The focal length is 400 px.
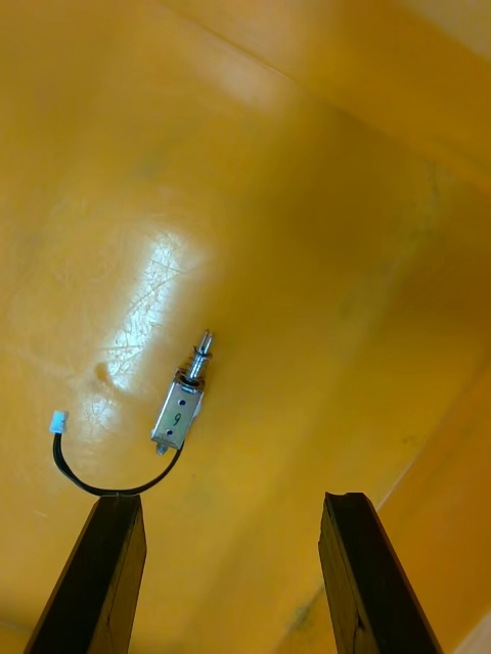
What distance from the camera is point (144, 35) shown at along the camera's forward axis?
0.480 feet

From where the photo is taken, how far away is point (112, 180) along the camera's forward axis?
0.159m

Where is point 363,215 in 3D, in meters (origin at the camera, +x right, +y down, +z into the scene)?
(0.052, -0.042, 0.163)

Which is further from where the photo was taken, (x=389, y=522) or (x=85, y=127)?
(x=389, y=522)

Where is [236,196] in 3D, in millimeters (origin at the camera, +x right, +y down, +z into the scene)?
(0, -48, 161)

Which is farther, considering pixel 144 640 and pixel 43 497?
pixel 144 640

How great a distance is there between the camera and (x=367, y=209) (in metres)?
0.163

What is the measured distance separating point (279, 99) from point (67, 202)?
0.304ft

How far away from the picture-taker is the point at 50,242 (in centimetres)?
16.5

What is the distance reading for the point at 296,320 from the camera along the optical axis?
17.4 cm

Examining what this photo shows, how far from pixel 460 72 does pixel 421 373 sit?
122 mm

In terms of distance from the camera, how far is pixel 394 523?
0.629ft

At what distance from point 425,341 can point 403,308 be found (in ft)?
0.062

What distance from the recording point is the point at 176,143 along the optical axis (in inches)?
6.13

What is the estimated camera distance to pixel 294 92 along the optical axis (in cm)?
15.2

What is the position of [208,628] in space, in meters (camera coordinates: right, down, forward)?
(-0.015, 0.172, 0.219)

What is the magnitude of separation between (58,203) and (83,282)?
3.3cm

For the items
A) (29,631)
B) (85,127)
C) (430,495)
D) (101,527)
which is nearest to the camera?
(101,527)

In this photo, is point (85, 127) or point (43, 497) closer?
point (85, 127)

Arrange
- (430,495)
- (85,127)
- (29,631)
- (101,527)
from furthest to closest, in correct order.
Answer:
(29,631), (430,495), (85,127), (101,527)

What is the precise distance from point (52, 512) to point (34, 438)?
4.2 centimetres

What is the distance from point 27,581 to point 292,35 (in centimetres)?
28.4

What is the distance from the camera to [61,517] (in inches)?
7.84
